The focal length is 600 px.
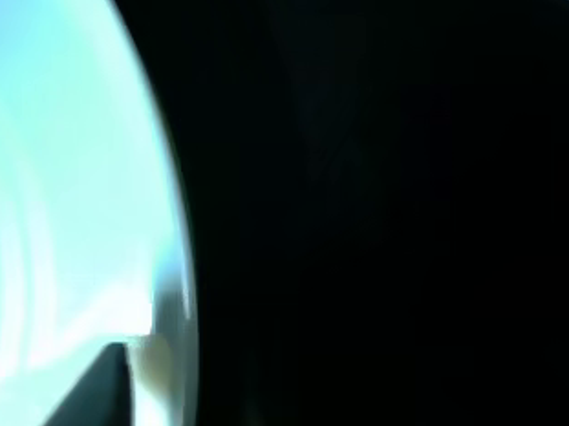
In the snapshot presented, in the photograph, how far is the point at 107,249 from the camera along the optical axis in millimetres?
98

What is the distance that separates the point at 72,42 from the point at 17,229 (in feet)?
0.115

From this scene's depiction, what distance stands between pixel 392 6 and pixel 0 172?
7.1 centimetres

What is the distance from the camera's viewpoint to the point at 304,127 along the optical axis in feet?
0.289

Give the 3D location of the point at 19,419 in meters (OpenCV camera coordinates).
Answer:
(-0.051, 0.040, 0.109)

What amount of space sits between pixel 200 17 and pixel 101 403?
0.058 m

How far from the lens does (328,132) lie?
88 mm

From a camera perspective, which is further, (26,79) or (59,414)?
(26,79)

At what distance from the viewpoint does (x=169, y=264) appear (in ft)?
0.314

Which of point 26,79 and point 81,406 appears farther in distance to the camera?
point 26,79

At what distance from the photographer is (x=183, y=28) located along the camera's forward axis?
9.0 centimetres

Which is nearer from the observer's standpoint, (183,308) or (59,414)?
(59,414)

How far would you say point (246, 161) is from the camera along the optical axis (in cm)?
9.1

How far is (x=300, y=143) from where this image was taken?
89mm

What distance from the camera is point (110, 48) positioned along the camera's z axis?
92 millimetres

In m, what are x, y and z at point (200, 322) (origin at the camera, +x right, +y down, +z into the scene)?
(-0.014, 0.018, 0.098)

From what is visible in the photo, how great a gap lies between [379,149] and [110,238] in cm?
4.6

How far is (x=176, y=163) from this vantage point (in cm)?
9.4

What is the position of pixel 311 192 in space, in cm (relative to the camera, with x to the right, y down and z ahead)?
(0.4, -0.3, 9.0)

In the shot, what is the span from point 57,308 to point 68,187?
2.2 centimetres
